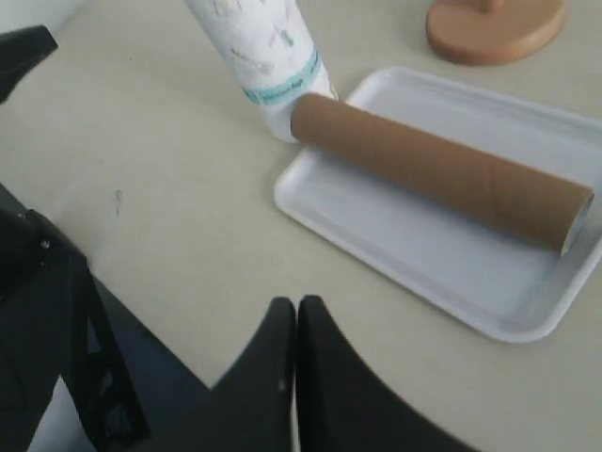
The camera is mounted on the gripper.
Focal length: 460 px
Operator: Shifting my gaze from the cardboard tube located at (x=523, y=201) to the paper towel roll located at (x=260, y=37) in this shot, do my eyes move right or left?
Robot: Left
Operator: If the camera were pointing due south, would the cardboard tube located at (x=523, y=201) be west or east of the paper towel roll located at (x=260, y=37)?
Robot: West
